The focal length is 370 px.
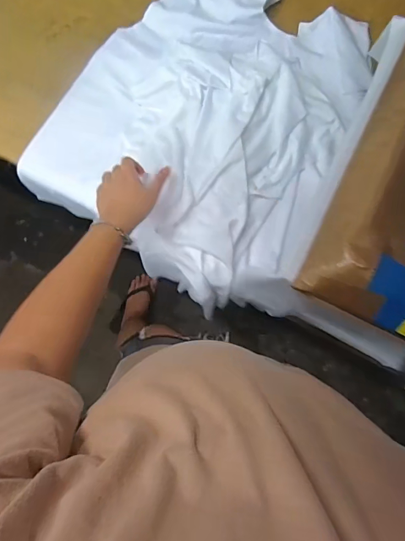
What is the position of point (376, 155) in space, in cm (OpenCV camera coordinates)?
(22.0, -14.7, 46.6)

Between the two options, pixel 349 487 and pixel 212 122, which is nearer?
pixel 349 487

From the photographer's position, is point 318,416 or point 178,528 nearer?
point 178,528

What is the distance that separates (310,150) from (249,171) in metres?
0.117

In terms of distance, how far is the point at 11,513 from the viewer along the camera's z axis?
15.8 cm

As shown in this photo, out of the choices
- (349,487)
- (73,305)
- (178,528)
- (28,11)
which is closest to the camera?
(178,528)

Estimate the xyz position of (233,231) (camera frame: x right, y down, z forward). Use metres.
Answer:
(0.050, -0.066, 0.611)

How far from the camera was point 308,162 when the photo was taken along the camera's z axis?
0.642 metres

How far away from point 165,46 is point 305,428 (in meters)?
0.683

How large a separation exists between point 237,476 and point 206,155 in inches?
19.84

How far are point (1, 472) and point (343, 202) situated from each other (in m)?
0.444

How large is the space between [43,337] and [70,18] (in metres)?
0.673

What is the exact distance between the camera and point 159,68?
0.666 m

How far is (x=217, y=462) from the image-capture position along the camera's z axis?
0.716 feet

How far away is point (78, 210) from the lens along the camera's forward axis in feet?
2.309

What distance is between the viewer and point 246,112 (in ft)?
1.967

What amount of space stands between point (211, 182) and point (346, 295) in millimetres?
285

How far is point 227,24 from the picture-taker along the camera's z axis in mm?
658

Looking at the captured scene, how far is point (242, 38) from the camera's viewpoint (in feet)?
2.163

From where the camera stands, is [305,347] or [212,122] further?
[305,347]

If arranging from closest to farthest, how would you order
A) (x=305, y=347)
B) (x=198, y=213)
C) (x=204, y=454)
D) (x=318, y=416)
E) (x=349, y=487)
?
(x=204, y=454)
(x=349, y=487)
(x=318, y=416)
(x=198, y=213)
(x=305, y=347)

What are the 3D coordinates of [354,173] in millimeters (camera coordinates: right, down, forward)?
(196, -125, 475)

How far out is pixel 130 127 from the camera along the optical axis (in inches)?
26.21
